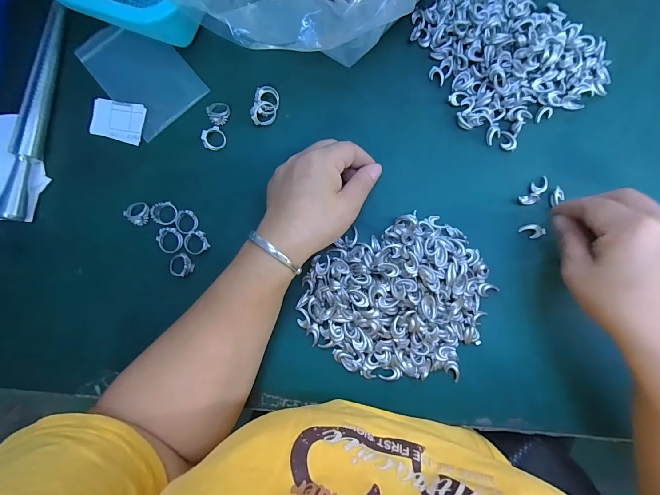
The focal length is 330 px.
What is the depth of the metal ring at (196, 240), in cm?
30.5
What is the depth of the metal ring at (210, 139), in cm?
31.1
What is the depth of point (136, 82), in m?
0.326
